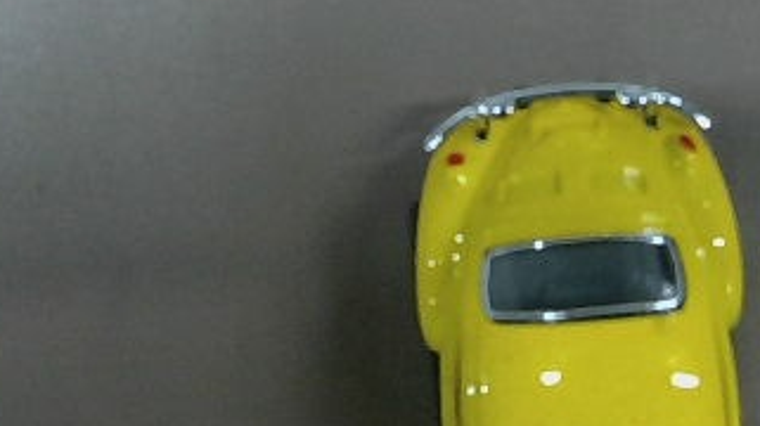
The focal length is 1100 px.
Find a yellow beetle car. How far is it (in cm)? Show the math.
Location: (576, 233)
Edges: (441, 412), (736, 397)
Apparent size = √((736 - 441)² + (412 - 397)²) = 295 px
Actual size ≈ 4.0 cm
Depth = focal length · actual size / apparent size = 1100 · 4.0 / 295 = 14.9 cm
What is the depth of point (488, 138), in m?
0.16
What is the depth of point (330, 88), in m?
0.17
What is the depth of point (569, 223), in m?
0.15
